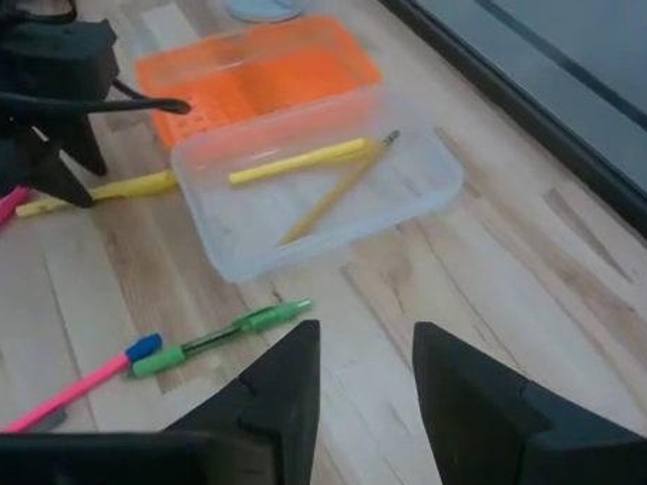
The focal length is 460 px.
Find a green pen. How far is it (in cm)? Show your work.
Position in the image: (273, 315)
Opposite edges: (130, 371), (312, 300)
Size in pixels = √((312 − 130)² + (371 − 300)²) = 195 px
Real size ≈ 13.5 cm
Distance from the camera = focal length × real size ÷ size in pixels = 460 × 13.5 ÷ 195 = 31.8 cm
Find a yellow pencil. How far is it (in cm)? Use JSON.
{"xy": [302, 228], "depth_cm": 38.5}
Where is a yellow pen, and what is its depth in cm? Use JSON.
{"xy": [159, 182], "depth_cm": 40.0}
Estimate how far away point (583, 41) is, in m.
1.91
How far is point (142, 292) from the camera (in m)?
0.35
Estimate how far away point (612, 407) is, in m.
0.32
